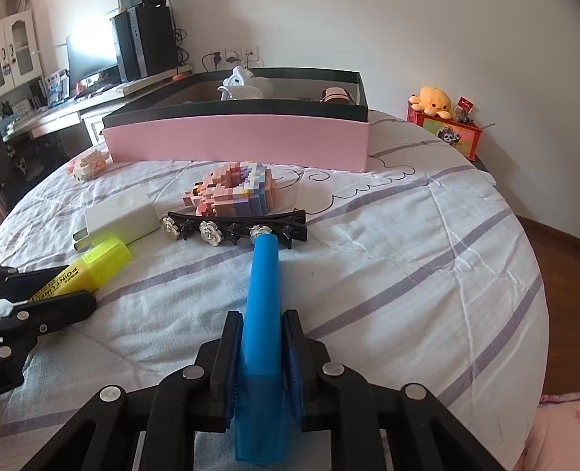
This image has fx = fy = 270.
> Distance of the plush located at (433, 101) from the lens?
0.913 meters
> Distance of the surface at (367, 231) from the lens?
0.162 meters
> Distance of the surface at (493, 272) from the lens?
0.134 meters
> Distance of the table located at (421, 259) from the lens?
0.143 meters
